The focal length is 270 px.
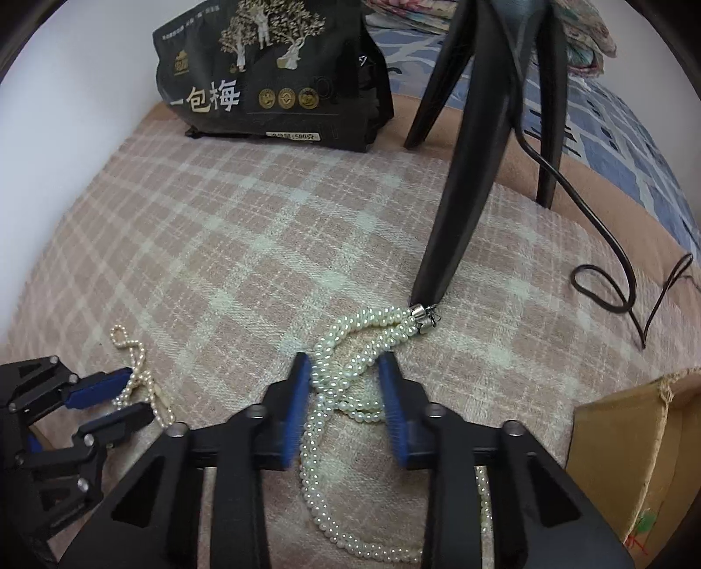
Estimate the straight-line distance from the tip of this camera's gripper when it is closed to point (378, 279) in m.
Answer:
0.046

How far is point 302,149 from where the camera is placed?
0.189 m

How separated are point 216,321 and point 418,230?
4.81 inches

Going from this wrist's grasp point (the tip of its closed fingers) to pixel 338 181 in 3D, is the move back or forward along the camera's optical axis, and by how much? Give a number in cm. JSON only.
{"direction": "forward", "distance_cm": 3.8}

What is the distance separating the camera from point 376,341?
4.69 inches

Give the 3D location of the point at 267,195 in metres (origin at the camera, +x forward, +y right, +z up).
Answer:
(0.169, -0.052, 0.064)

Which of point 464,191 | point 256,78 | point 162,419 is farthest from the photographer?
point 256,78

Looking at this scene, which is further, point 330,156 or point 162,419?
point 330,156

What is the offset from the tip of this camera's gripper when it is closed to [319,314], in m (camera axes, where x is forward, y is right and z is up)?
(0.001, -0.014, 0.025)

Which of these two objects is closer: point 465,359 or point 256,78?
point 465,359

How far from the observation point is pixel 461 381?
109mm

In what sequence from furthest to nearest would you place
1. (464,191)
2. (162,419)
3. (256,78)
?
1. (256,78)
2. (162,419)
3. (464,191)

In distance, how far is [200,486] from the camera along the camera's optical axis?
57 millimetres

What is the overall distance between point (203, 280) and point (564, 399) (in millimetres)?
211

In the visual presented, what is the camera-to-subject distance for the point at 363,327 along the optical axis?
124 millimetres

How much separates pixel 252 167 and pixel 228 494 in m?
0.206

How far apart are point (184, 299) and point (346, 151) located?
0.152 metres

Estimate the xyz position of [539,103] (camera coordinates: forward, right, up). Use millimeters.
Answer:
(254, 298, 287)

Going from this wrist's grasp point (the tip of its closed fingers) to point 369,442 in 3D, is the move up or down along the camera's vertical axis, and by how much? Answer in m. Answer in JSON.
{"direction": "down", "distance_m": 0.028}

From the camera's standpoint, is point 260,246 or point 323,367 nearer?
point 323,367

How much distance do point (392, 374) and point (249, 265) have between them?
98mm

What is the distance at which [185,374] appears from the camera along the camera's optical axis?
4.79 inches

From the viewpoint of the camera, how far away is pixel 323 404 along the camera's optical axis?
10.9 cm

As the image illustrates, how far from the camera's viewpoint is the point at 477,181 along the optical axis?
0.280 ft

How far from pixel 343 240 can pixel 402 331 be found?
2.37 inches

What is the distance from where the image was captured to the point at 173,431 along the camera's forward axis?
6.1 cm

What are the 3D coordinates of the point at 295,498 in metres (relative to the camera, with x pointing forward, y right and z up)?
(0.093, -0.022, -0.092)
